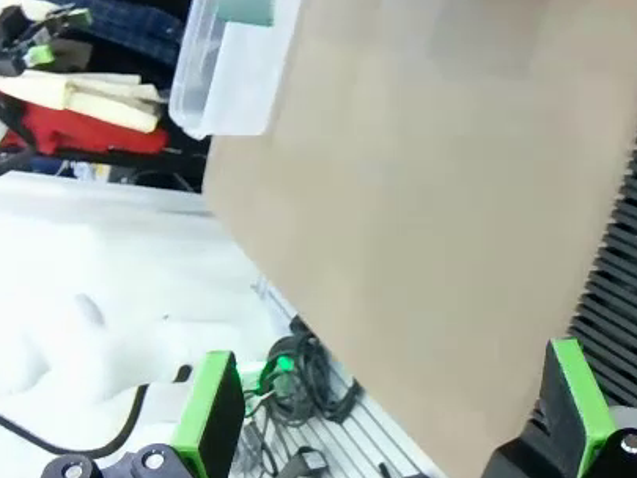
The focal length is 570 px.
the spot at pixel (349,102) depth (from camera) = 626 mm.
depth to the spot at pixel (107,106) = 1885 mm.
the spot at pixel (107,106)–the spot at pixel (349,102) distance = 1515 mm.
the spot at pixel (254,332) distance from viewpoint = 1013 mm.
